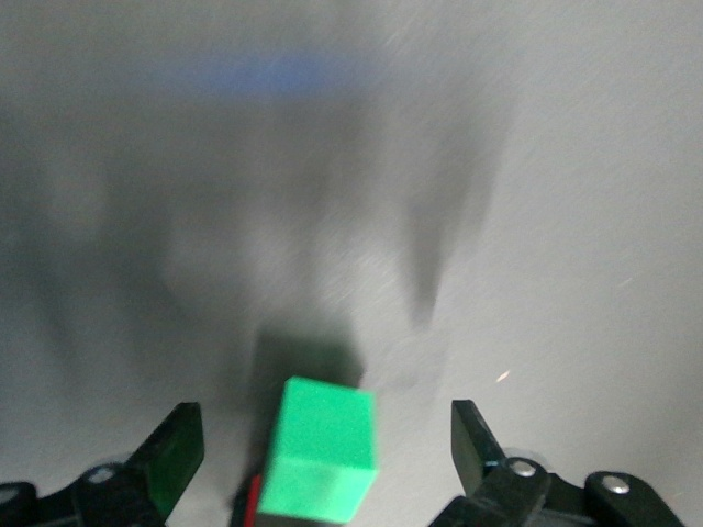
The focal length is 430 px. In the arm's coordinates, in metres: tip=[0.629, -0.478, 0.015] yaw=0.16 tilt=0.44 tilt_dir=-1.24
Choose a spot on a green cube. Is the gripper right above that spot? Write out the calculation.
Green cube: pixel (321, 467)
Where the gripper would land: (328, 429)
Error right in the picture ≈ -0.002 m
Error up in the picture ≈ 0.011 m (as if seen from straight overhead; perspective puts the point's pixel below the landing spot)
Picture right, in the arm's axes = (cos(yaw), sin(yaw)) = (cos(0.16), sin(0.16)) = (0.987, 0.159)
Picture up, in the arm's axes = (-sin(yaw), cos(yaw)) = (-0.159, 0.987)
Move = error right * picture right + error up * picture up = -0.002 * (0.987, 0.159) + 0.011 * (-0.159, 0.987) = (-0.004, 0.011) m
Goal = tip + move = (0.629, -0.478) + (-0.004, 0.011) = (0.625, -0.467) m
Distance to move = sqrt((-0.004)^2 + 0.011^2) = 0.012 m
Lined up (within 0.02 m)? 0.012 < 0.02, so yes
